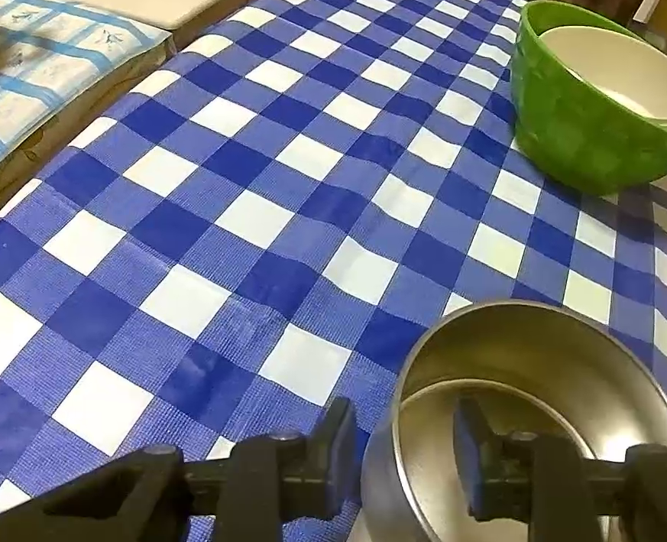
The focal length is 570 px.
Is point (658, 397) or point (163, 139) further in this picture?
point (163, 139)

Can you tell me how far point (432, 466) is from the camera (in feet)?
0.60

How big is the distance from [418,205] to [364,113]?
7.8cm

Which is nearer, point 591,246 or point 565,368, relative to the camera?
point 565,368

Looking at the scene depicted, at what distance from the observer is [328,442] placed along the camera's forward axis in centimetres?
10.9

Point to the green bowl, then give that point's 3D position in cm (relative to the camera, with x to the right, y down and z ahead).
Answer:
(598, 132), at (14.2, -7.6, 27.9)

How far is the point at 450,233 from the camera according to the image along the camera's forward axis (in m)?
0.28

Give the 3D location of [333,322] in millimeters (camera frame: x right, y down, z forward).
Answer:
(0, 21, 229)

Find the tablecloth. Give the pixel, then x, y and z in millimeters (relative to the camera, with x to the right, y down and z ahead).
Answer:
[269, 186], at (-31, -40, 272)

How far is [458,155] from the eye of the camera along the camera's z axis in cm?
32.1

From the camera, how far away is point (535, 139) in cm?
32.1

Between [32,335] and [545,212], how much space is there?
0.27 m

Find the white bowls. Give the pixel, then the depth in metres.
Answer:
(620,75), 0.344 metres

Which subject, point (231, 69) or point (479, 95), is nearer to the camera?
point (231, 69)

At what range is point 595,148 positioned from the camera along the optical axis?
28.9cm

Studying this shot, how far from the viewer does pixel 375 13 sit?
424 millimetres

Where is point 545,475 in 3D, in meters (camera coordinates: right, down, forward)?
(0.034, 0.034, 0.086)

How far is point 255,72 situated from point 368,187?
115 mm

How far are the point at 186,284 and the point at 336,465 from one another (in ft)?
0.46

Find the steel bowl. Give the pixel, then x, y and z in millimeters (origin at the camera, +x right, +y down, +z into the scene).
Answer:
(538, 391), at (76, 46, 201)

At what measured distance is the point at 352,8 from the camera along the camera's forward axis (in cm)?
42.0
